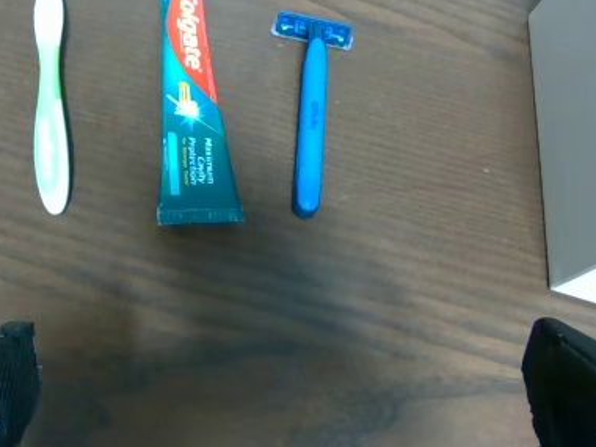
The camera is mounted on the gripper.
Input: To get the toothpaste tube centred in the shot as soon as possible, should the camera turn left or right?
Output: left
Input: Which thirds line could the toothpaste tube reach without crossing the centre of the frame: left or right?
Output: left
